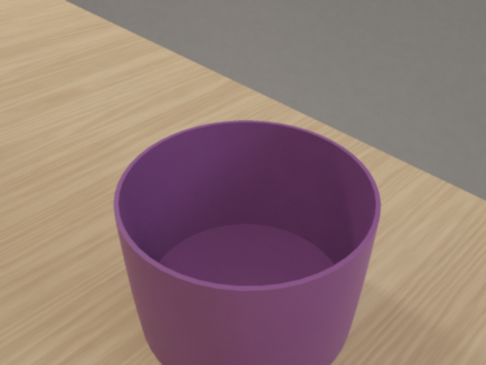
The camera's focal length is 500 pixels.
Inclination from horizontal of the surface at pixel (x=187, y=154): 90°
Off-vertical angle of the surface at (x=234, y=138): 0°
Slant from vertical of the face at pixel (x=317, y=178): 1°
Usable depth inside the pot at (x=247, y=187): 7.3 centimeters
